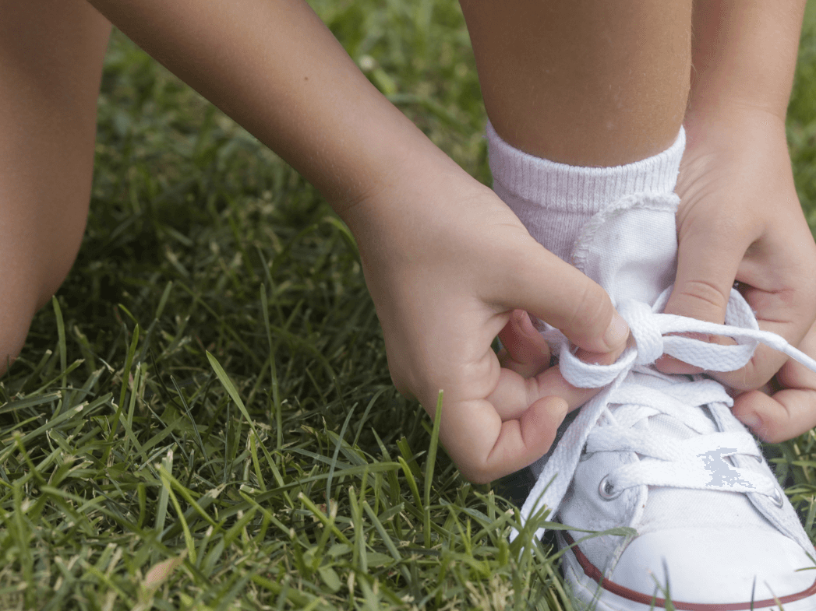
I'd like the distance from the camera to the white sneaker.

approximately 38.9 cm

